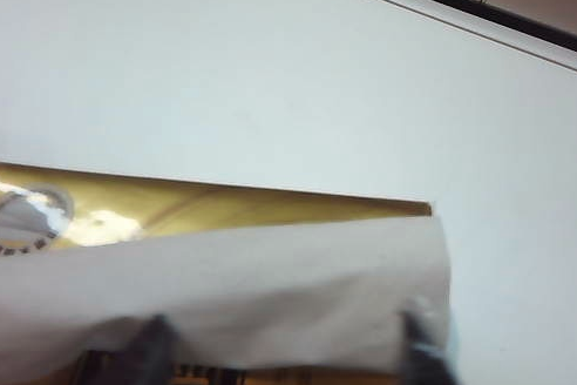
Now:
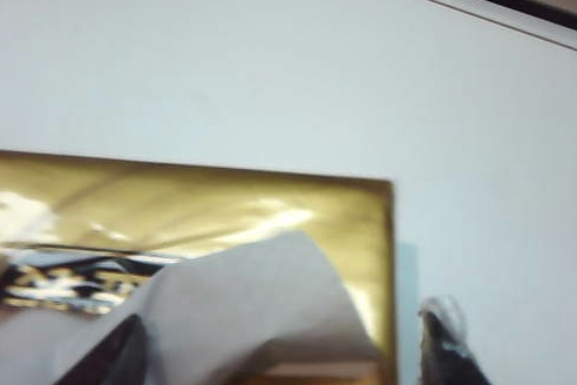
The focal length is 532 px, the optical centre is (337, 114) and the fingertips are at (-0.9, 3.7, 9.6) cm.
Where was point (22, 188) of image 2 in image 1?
[117, 207]
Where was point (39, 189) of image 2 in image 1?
[131, 208]
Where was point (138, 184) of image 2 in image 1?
[212, 204]
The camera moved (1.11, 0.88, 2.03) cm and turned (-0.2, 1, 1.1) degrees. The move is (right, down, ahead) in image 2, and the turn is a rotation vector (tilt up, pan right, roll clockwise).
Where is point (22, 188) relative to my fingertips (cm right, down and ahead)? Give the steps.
In image 1: (117, 207)
Lens distortion: small
Without the rotation = (117, 207) rotated by (0.2, -1, -1.1) degrees = (108, 210)
Parallax in x = 108 - 22 = 86 px
Pixels from centre = 108 - 337 = -229 px
Depth = (focal length * move right - pixels from centre * move ahead) / parallax = (532 * 1.11 - (-229) * 2.03) / 86 = (590.52 - (-464.87)) / 86 = 1055.39 / 86 = 12.3 cm
Right of the camera = (x - centre x) * depth / focal length = (22 - 337) * 12.3 / 532 = -7.3 cm
Down from the camera = (y - centre y) * depth / focal length = (188 - 114) * 12.3 / 532 = 1.7 cm
Offset = (right, down, depth) - fingertips = (-7.3, 1.7, 12.3) - (-0.9, 3.7, 9.6) = (-6.4, -2.0, 2.7) cm
Between the fingers? no
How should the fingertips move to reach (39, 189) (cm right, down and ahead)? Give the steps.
In image 1: (131, 208)
Lens distortion: small
Without the rotation = (131, 208) rotated by (0.2, -1, -1.1) degrees = (122, 211)
Parallax in x = 122 - 39 = 83 px
Pixels from centre = 122 - 337 = -215 px
Depth = (focal length * move right - pixels from centre * move ahead) / parallax = (532 * 1.11 - (-215) * 2.03) / 83 = (590.52 - (-436.45)) / 83 = 1026.97 / 83 = 12.4 cm
Right of the camera = (x - centre x) * depth / focal length = (39 - 337) * 12.4 / 532 = -6.9 cm
Down from the camera = (y - centre y) * depth / focal length = (189 - 114) * 12.4 / 532 = 1.7 cm
Offset = (right, down, depth) - fingertips = (-6.9, 1.7, 12.4) - (-0.9, 3.7, 9.6) = (-6.0, -2.0, 2.8) cm
Between the fingers? no
